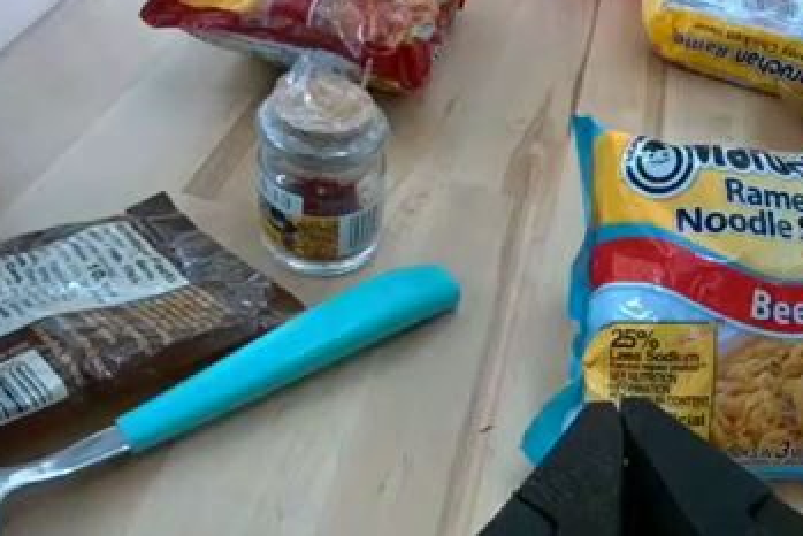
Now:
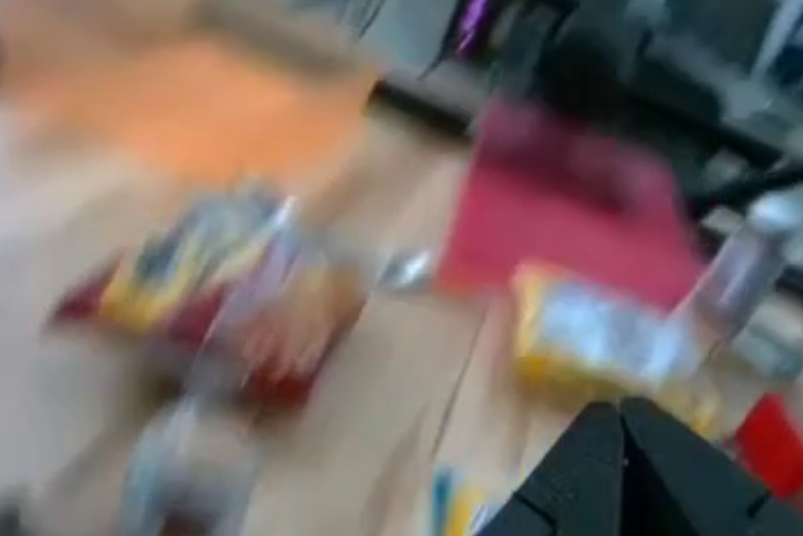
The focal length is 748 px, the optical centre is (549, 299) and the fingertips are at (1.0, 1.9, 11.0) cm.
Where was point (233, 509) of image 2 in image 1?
[370, 185]
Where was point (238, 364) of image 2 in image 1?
[346, 50]
